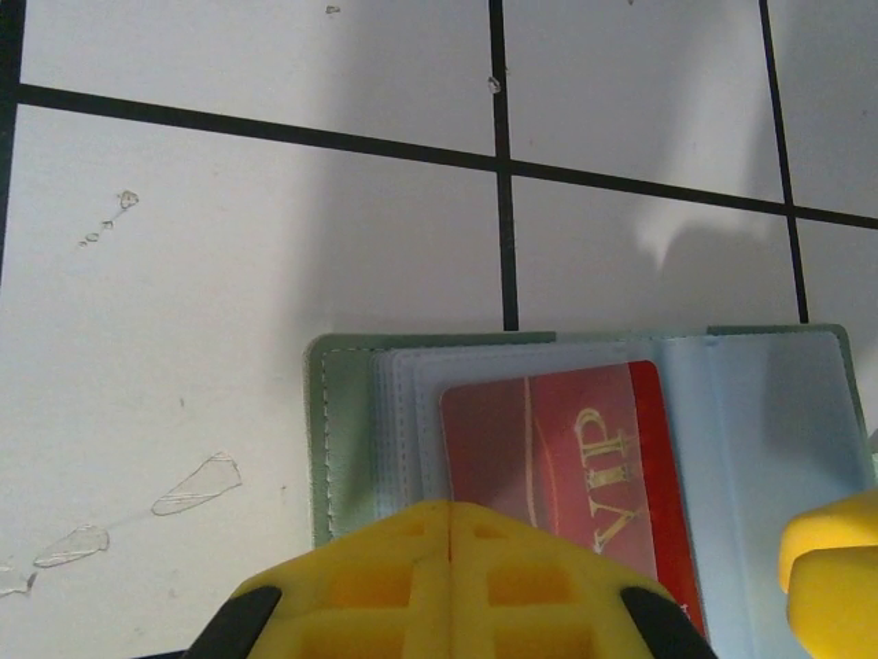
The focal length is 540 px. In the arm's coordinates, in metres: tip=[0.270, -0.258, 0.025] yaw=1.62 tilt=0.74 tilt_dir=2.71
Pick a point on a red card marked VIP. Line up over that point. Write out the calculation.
Red card marked VIP: pixel (549, 440)
Spot straight below the gripper: (409, 515)
Offset right in the image ≈ 0.024 m
Offset up in the image ≈ 0.015 m
Image right, in the arm's axes = (cos(yaw), sin(yaw)) = (cos(1.62), sin(1.62)) = (-0.049, 0.999)
Image up, in the arm's axes = (-sin(yaw), cos(yaw)) = (-0.999, -0.049)
Move = offset right · image right + offset up · image up = 0.024 · (-0.049, 0.999) + 0.015 · (-0.999, -0.049) = (-0.016, 0.023) m
New position = tip + move = (0.270, -0.258) + (-0.016, 0.023) = (0.254, -0.235) m
Length of the move = √((-0.016)² + 0.023²) = 0.028 m
Lined up to begin with (within 0.02 m)? 0.028 ≥ 0.02, so no
